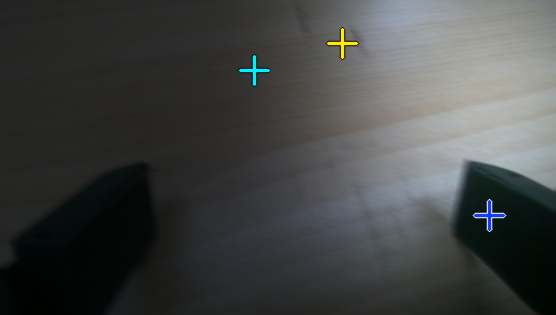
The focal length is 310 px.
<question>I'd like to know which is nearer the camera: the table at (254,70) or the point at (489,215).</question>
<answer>point at (489,215)</answer>
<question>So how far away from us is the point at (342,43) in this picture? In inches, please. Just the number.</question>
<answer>5.3</answer>
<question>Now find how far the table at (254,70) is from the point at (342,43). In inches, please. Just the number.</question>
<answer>1.6</answer>
